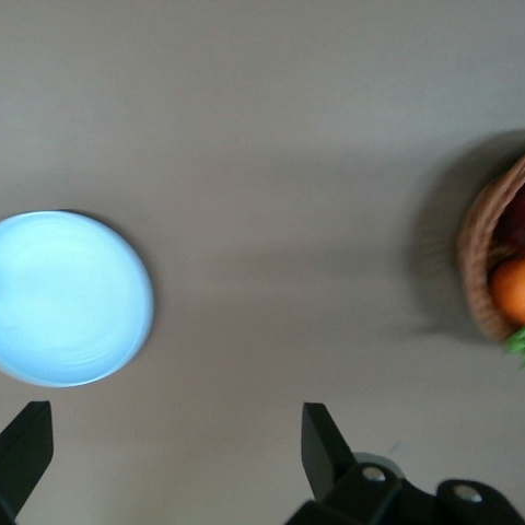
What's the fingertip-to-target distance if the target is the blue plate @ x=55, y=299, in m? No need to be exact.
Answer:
0.34 m
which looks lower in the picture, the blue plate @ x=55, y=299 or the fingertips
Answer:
the fingertips
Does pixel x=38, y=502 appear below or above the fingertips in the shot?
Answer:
below
